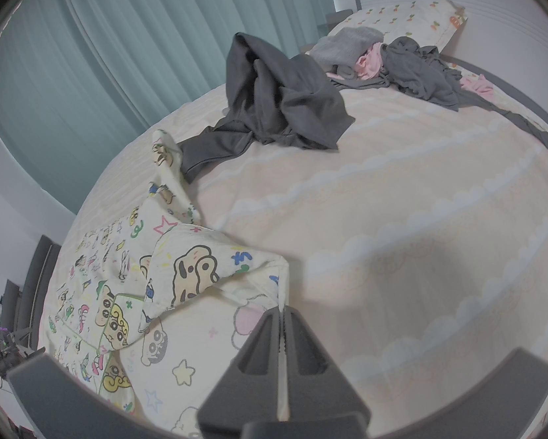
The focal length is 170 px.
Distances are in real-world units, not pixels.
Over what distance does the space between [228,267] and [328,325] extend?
74 mm

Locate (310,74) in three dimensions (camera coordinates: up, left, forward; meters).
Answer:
(0.169, -0.042, 0.159)

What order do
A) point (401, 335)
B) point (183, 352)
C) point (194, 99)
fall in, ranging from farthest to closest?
point (194, 99)
point (183, 352)
point (401, 335)

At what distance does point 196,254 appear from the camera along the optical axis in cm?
10.6

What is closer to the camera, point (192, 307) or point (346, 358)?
point (346, 358)

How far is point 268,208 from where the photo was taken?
0.167 m

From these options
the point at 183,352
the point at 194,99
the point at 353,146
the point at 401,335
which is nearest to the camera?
the point at 401,335

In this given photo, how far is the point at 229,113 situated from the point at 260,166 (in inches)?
5.45

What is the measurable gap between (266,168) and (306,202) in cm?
7.8

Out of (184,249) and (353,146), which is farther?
(353,146)

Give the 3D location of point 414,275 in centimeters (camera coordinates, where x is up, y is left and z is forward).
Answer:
(-3.8, -9.6, 9.2)

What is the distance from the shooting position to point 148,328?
11.4cm

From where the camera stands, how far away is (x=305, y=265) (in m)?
0.124

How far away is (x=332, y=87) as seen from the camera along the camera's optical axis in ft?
0.548

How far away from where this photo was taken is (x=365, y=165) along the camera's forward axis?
0.516 ft

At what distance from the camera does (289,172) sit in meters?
0.188

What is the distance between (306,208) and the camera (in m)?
0.152

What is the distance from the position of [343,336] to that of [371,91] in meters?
0.388

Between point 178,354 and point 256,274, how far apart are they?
9.7 cm

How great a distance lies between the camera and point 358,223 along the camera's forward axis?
128 mm

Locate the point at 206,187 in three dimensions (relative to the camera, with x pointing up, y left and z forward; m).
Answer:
(0.043, 0.091, 0.220)

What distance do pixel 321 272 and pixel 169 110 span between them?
5.046 feet

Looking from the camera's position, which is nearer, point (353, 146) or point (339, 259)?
point (339, 259)
